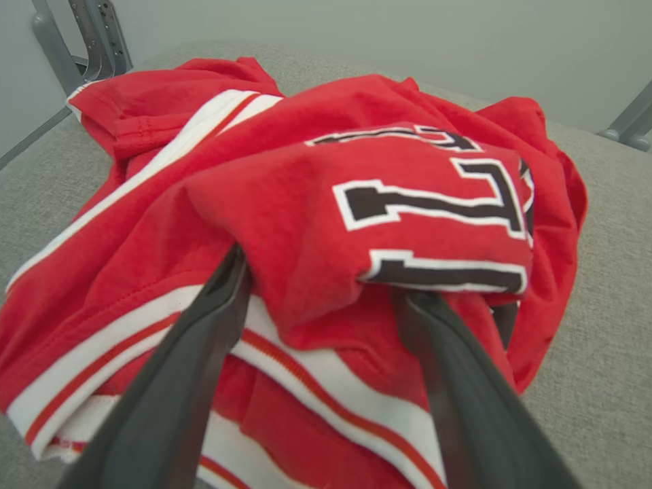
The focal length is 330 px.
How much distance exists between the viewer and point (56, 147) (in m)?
0.213

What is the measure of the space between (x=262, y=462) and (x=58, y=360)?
0.075m

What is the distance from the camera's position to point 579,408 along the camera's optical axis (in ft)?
0.494

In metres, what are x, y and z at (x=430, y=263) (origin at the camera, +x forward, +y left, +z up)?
(0.084, -0.026, -0.005)

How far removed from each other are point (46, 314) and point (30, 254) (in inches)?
3.52

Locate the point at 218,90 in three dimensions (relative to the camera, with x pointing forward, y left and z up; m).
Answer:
(0.185, 0.062, 0.089)

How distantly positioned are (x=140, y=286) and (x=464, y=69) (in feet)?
1.752

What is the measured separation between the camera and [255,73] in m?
0.216

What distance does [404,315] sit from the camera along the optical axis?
9.1 cm

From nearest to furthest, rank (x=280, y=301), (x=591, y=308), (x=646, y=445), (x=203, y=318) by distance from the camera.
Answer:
(x=203, y=318) → (x=280, y=301) → (x=646, y=445) → (x=591, y=308)

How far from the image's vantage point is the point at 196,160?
4.99 inches

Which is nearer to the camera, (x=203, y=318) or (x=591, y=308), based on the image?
(x=203, y=318)

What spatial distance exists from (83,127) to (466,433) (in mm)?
287

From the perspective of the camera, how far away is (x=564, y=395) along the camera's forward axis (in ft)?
0.501

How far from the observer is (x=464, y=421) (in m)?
0.066

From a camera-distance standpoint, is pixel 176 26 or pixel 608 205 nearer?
pixel 608 205

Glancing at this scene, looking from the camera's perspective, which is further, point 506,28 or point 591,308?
point 506,28

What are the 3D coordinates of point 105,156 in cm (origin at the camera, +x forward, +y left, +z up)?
(20.9, 14.6, 5.8)

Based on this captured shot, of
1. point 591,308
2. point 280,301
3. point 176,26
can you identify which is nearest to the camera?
point 280,301

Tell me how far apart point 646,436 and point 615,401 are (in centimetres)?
1.8

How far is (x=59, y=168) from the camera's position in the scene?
0.201m

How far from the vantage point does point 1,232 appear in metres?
0.170

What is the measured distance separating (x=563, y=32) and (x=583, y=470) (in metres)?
0.517
